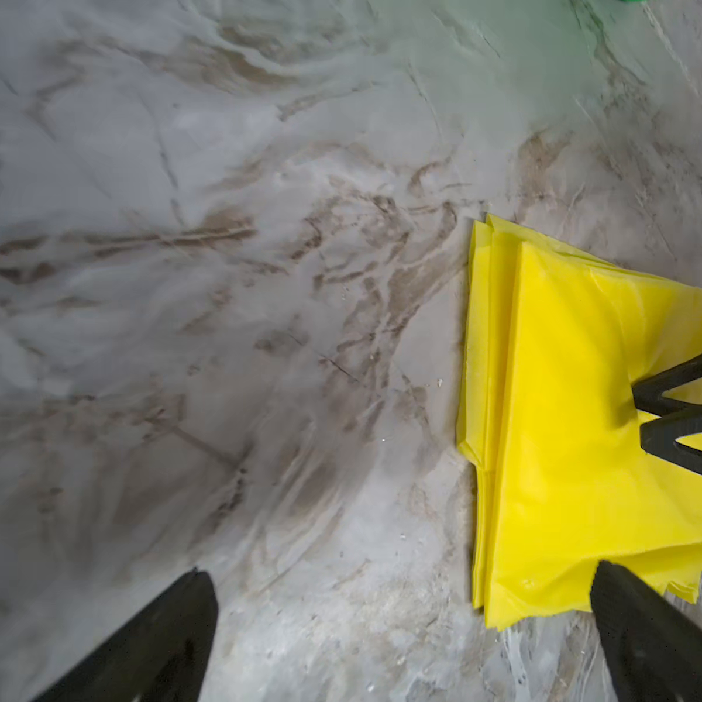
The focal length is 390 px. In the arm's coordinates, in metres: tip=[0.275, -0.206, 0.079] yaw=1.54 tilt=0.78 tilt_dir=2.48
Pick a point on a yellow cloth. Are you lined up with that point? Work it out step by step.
Yellow cloth: at (577, 325)
Going straight down, the gripper lands at: (320, 524)
Gap right in the image ≈ 0.129 m
Gap up in the image ≈ 0.082 m
Image right, in the arm's axes = (cos(yaw), sin(yaw)) = (cos(1.54), sin(1.54)) = (0.031, 1.000)
Image up, in the arm's axes = (-sin(yaw), cos(yaw)) = (-1.000, 0.031)
Move = gap right × image right + gap up × image up = 0.129 × (0.031, 1.000) + 0.082 × (-1.000, 0.031) = (-0.078, 0.132) m
New position = tip + move = (0.275, -0.206) + (-0.078, 0.132) = (0.197, -0.074) m
Distance to move = √((-0.078)² + 0.132²) = 0.153 m
Lined up (within 0.02 m)? 0.153 ≥ 0.02, so no
